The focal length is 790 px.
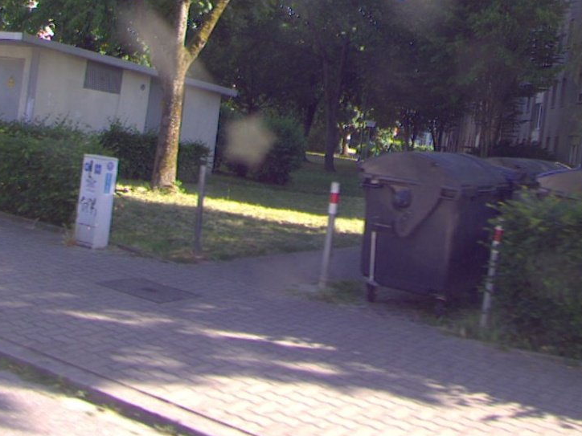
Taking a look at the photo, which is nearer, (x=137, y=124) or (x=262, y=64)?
(x=137, y=124)

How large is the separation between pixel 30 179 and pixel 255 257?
2917 millimetres

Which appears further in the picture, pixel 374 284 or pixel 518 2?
pixel 518 2

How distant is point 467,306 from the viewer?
7.78m

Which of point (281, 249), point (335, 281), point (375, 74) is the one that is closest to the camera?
point (335, 281)

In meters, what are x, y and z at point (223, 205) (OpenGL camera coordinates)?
(-1.13, 0.21, -13.55)

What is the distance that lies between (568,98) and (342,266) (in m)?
28.4

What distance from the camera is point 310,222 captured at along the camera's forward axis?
13419 mm

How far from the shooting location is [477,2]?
97.6ft

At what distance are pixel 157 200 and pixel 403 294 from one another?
5.73 m

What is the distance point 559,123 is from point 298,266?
29.6 metres

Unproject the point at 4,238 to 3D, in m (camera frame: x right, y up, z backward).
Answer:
(-3.07, -0.19, -8.79)

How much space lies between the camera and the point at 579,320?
20.1 ft

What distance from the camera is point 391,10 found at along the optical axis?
3067cm

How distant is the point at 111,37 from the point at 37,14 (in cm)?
290

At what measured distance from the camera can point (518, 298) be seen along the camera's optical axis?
21.4ft

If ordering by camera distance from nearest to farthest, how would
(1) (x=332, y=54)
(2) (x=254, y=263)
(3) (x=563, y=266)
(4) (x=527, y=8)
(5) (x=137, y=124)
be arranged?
(3) (x=563, y=266), (2) (x=254, y=263), (5) (x=137, y=124), (4) (x=527, y=8), (1) (x=332, y=54)

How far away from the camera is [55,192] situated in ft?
31.5

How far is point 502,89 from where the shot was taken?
2972 centimetres

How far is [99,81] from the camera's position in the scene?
732 inches

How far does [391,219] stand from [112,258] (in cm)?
300

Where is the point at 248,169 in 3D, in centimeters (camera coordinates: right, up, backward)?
(-119, 138, -2303)
